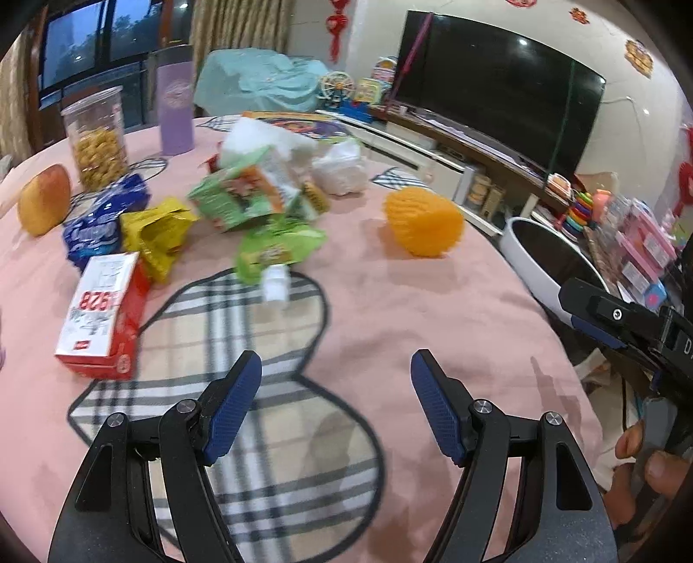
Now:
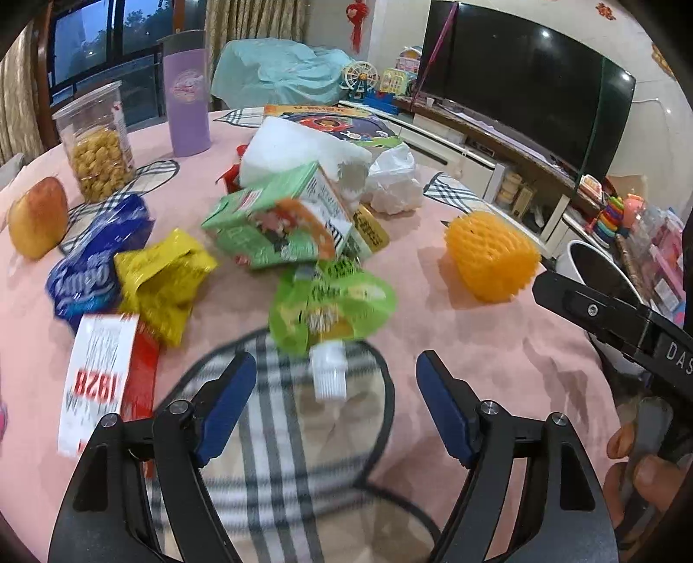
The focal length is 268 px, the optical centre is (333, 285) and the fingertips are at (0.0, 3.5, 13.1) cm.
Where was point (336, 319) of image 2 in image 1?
[281, 250]
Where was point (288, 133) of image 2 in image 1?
[255, 128]
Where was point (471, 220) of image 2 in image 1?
[403, 192]
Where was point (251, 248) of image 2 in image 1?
[224, 212]
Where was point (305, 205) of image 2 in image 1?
[262, 171]
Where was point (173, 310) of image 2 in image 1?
[163, 255]
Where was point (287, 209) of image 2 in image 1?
[249, 174]
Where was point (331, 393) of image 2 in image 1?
[275, 298]
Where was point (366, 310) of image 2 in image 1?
[303, 241]
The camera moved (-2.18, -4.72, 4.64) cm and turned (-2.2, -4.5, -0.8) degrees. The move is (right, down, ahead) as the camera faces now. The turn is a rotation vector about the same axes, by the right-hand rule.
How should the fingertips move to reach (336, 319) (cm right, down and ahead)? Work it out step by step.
Same point in image 1: (281, 250)
Lens distortion: small
With the camera's turn undone = (281, 250) rotated by (2.2, 4.5, 0.8) degrees = (303, 239)
Parallax in y = 239 - 319 = -80 px
Pixels from centre = 239 - 285 = -46 px
Depth = (focal length × move down - pixels from centre × move ahead) / parallax = (268 × (-4.72) - (-46) × 4.64) / (-80) = (-1264.96 - (-213.44)) / (-80) = -1051.52 / (-80) = 13.1 cm
Right of the camera = (x - centre x) × depth / focal length = (336 - 333) × 13.1 / 268 = 0.1 cm
Down from the camera = (y - centre y) × depth / focal length = (319 - 285) × 13.1 / 268 = 1.7 cm
Offset = (right, down, depth) - fingertips = (0.1, 1.7, 13.1) - (0.0, 3.5, 13.1) = (0.1, -1.8, 0.0) cm
Between the fingers? maybe
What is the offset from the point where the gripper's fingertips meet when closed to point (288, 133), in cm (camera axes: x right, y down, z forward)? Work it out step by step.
Same point in image 1: (255, 128)
Lens distortion: too large to triangulate
Depth by eye ≈ 14.7 cm
Right of the camera ≈ -2.8 cm
Down from the camera ≈ -9.5 cm
Offset = (right, down, depth) - fingertips = (-2.8, -9.5, 14.7) - (0.0, 3.5, 13.1) = (-2.8, -13.0, 1.6) cm
Between the fingers? no
